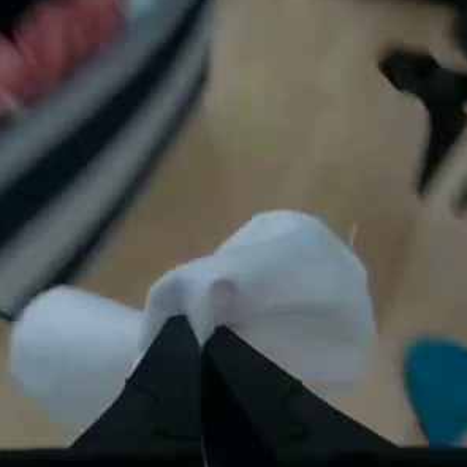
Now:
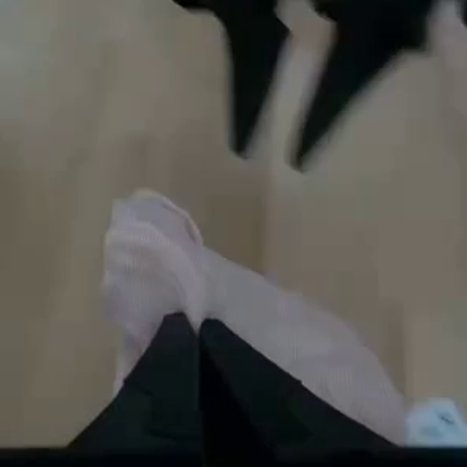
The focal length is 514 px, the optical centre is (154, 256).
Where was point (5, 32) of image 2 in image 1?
[243, 71]
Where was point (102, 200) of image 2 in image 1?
[298, 206]
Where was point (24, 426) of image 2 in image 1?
hidden
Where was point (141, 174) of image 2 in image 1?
[329, 195]
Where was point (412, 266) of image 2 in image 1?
out of view
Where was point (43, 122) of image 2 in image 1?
[263, 143]
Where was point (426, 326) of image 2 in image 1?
out of view
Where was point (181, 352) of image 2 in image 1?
on the gripper
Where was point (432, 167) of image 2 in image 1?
out of view
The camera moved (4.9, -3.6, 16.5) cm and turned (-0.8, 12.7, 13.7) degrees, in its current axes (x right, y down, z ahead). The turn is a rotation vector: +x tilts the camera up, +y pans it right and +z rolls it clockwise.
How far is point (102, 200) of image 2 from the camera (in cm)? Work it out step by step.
Same point in image 1: (298, 206)
Lens distortion: small
With the camera's turn undone = (298, 206) rotated by (0.8, -12.7, -13.7) degrees = (166, 182)
Shift in x = 166 - 102 = 64 px
Pixels from centre = 166 - 154 = 12 px
Depth = (focal length * move right - pixels from centre * move ahead) / shift = (514 * 4.9 - 12 * 16.5) / 64 = (2518.6 - 198) / 64 = 2320.6 / 64 = 36.3 cm
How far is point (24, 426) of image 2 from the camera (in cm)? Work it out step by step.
Same point in image 1: hidden, so can't triangulate
Estimated depth: about 28.6 cm
